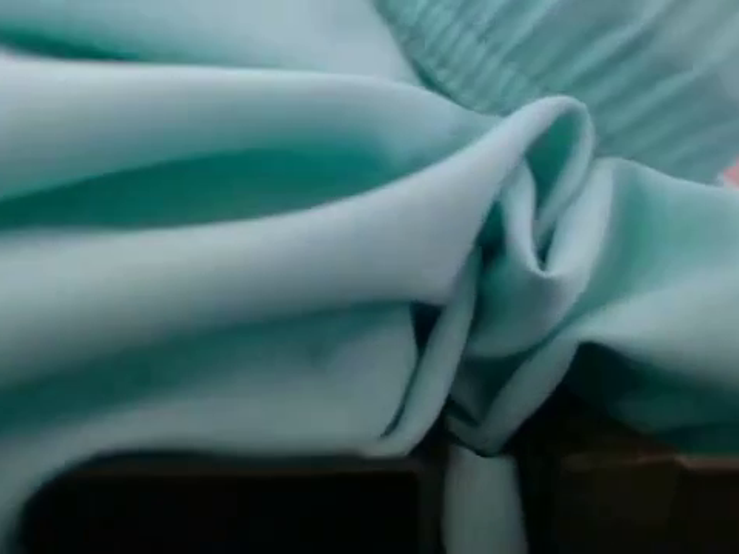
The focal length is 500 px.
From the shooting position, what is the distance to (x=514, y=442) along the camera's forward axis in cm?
7.1

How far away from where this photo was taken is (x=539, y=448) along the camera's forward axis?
0.064 metres

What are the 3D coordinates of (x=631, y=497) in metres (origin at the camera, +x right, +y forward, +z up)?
(0.024, 0.043, -0.020)

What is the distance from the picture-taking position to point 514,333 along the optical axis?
0.073 meters

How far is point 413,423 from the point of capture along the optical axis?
64 mm

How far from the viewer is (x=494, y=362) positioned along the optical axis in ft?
0.250

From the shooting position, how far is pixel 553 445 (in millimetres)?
61

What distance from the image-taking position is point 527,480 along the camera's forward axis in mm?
68

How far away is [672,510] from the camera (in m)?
0.038

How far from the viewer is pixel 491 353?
0.244 feet
